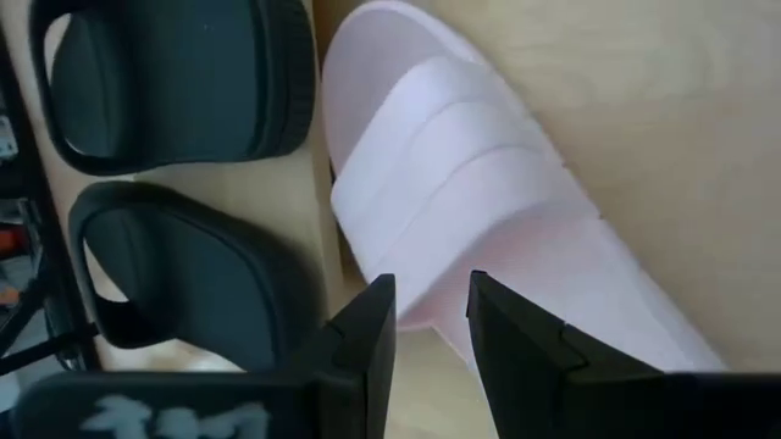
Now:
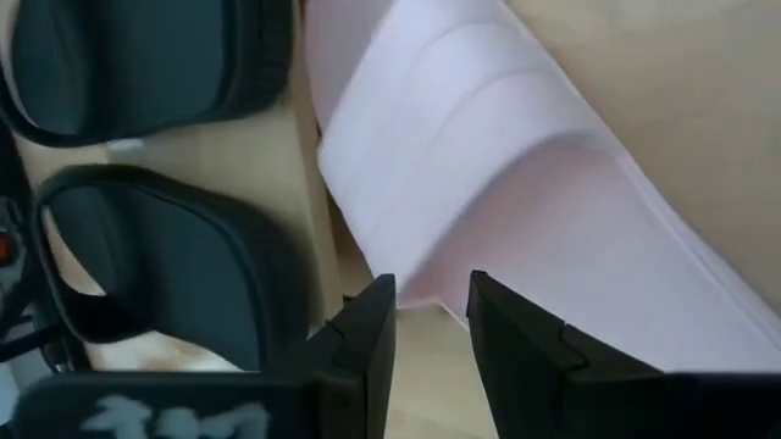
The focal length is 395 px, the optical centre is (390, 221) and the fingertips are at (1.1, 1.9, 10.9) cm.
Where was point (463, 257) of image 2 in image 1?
[457, 292]
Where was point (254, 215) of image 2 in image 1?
[272, 241]
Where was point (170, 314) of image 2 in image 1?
[189, 323]
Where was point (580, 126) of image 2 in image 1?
[559, 197]
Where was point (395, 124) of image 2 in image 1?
[401, 177]
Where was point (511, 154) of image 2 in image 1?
[502, 214]
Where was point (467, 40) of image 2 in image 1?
[463, 117]
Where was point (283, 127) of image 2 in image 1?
[301, 166]
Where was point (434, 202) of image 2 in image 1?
[432, 249]
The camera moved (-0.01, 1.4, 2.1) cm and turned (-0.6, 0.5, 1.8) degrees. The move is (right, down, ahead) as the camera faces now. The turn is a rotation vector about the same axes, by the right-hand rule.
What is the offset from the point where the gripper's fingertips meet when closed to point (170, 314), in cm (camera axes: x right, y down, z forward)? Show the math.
Same point in image 1: (189, 323)
Lens distortion: small
Without the rotation = (189, 323) rotated by (0.6, -0.5, -1.8) degrees = (188, 325)
Shift in x = 188 - 170 = 18 px
Pixels from centre = 188 - 390 = -202 px
Depth = (focal length * move right - pixels from centre * move ahead) / shift = (395 * (-0.01) - (-202) * 2.1) / 18 = (-3.95 - (-424.2)) / 18 = 420.25 / 18 = 23.3 cm
Right of the camera ~ -13.2 cm
Down from the camera ~ 5.5 cm
Offset = (right, down, depth) - fingertips = (-13.2, 5.5, 23.3) - (1.1, 1.9, 10.9) = (-14.3, 3.6, 12.4) cm
Would the fingertips close on that exact spot? no
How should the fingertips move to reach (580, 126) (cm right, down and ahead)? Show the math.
Same point in image 1: (559, 197)
Lens distortion: small
Without the rotation = (559, 197) rotated by (0.6, -0.5, -1.8) degrees = (554, 188)
Shift in y = 188 - 126 = 62 px
Pixels from centre = 188 - 221 = -33 px
Depth = (focal length * move down - pixels from centre * move ahead) / shift = (395 * 1.4 - (-33) * 2.1) / 62 = (553 - (-69.3)) / 62 = 622.3 / 62 = 10.0 cm
Right of the camera = (x - centre x) * depth / focal length = (580 - 390) * 10.0 / 395 = 4.8 cm
Down from the camera = (y - centre y) * depth / focal length = (126 - 221) * 10.0 / 395 = -2.4 cm
Offset = (right, down, depth) - fingertips = (4.8, -2.4, 10.0) - (1.1, 1.9, 10.9) = (3.7, -4.3, -0.9) cm
Would the fingertips close on that exact spot? no
